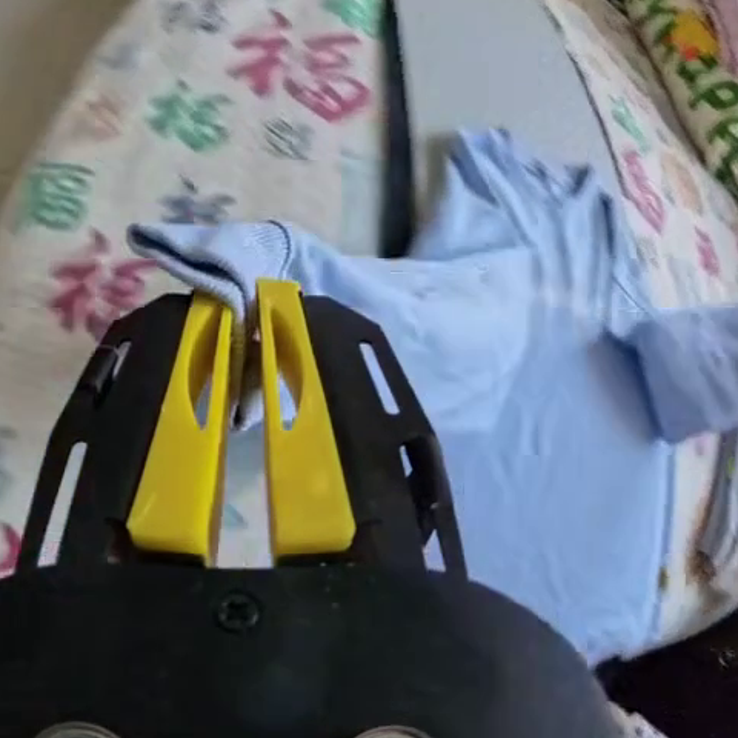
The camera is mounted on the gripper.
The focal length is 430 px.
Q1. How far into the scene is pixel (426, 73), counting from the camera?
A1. about 59.7 cm

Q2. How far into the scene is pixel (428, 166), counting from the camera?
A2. about 54.6 cm

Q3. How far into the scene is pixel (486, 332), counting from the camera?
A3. about 52.3 cm

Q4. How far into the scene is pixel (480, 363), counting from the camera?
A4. about 51.2 cm

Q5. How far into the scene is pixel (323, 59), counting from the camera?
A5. about 53.7 cm

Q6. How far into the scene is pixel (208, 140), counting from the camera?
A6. about 44.4 cm

